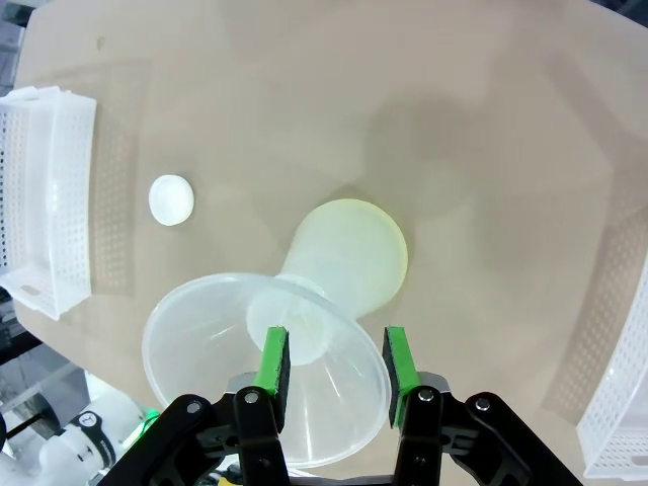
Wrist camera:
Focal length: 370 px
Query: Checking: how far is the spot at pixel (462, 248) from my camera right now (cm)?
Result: 31.0 cm.
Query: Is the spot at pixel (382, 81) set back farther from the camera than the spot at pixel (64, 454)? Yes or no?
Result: No.
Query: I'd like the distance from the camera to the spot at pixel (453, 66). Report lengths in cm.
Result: 28.0 cm.
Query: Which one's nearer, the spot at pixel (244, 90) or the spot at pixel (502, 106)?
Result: The spot at pixel (502, 106).
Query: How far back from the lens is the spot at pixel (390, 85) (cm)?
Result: 29.7 cm.
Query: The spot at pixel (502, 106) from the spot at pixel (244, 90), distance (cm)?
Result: 24.1 cm.
